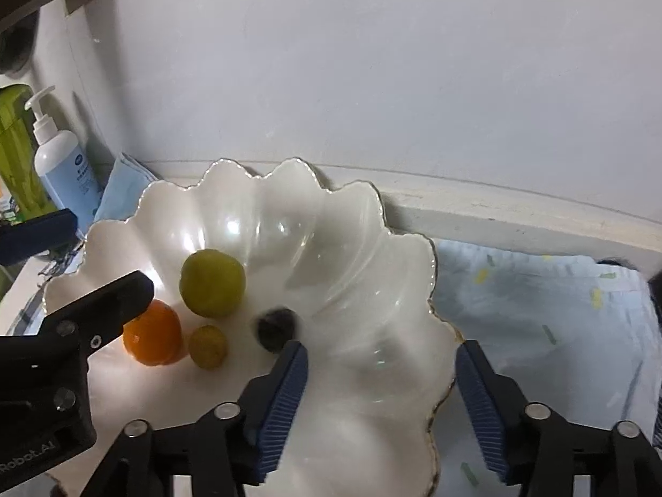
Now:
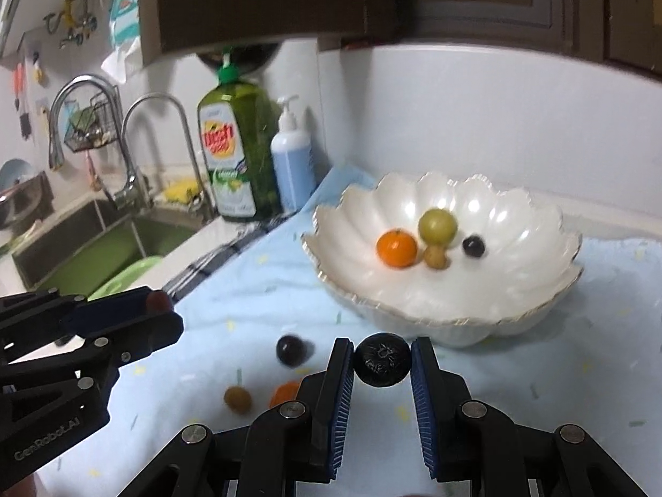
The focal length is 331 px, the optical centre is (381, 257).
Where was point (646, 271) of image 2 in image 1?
[607, 332]
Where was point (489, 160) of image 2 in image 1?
[312, 127]
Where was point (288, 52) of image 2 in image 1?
[45, 23]
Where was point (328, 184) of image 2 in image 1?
[107, 198]
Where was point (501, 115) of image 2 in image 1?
[320, 41]
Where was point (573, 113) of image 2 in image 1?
[482, 24]
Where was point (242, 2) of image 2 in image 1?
out of view
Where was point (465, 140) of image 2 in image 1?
[264, 98]
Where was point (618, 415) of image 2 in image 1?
out of view
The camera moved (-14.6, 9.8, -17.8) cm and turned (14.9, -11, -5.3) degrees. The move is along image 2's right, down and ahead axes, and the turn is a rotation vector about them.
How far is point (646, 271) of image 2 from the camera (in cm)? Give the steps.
Match in image 1: (607, 332)
Lens distortion: too large to triangulate
Estimated depth ≈ 31.7 cm
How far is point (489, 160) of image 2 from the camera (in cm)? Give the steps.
Match in image 1: (312, 127)
Lens distortion: too large to triangulate
Estimated depth ≈ 42.2 cm
